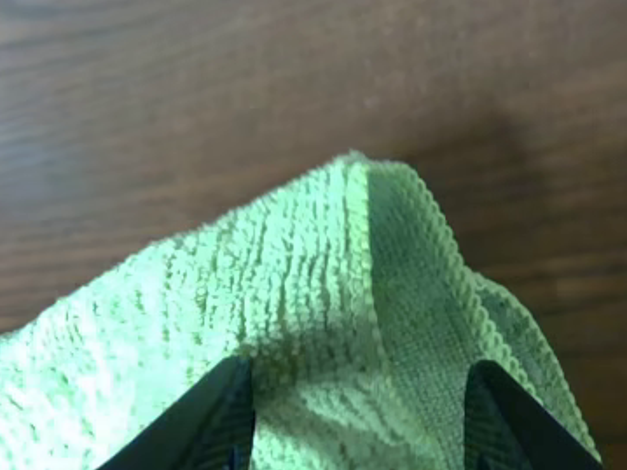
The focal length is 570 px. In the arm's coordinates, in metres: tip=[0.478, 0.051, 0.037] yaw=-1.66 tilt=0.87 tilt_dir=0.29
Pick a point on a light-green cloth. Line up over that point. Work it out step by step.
Light-green cloth: at (323, 285)
Where the gripper would land: (364, 405)
Error right in the picture: about -0.005 m
Error up in the picture: about 0.020 m
Picture right, in the arm's axes = (cos(yaw), sin(yaw)) = (cos(-1.66), sin(-1.66)) = (-0.089, -0.996)
Picture up, in the arm's axes = (-sin(yaw), cos(yaw)) = (0.996, -0.089)
Move = error right * picture right + error up * picture up = -0.005 * (-0.089, -0.996) + 0.020 * (0.996, -0.089) = (0.020, 0.003) m
Goal = tip + move = (0.478, 0.051) + (0.020, 0.003) = (0.498, 0.054) m
Length of the move = sqrt(0.020^2 + 0.003^2) = 0.02022 m
Lined up before the move (within 0.02 m)? 0.02022 >= 0.02, so no
